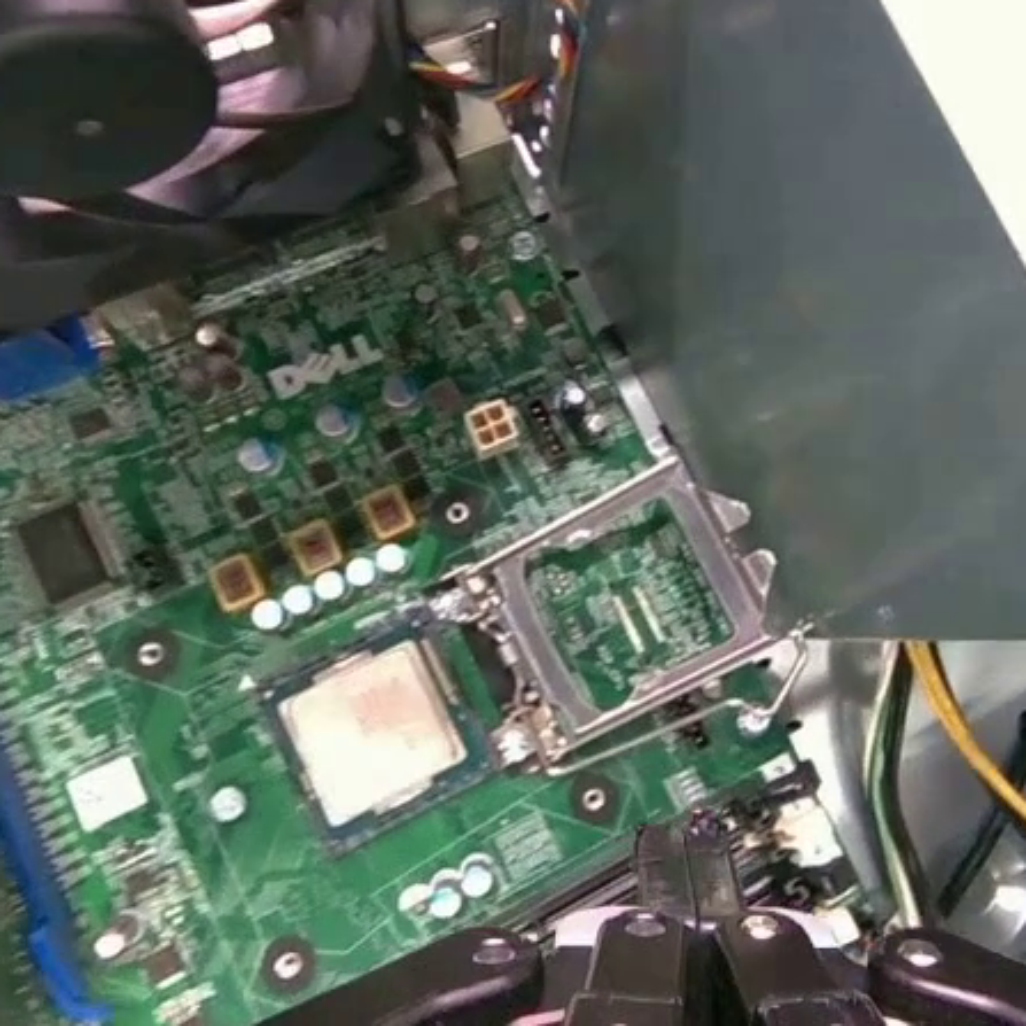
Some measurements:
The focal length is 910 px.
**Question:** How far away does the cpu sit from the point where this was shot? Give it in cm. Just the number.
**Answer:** 20.4

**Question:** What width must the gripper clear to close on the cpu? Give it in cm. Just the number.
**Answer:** 3.3

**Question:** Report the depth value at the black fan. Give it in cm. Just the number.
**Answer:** 12.0

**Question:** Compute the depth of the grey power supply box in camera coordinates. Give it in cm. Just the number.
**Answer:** 9.8

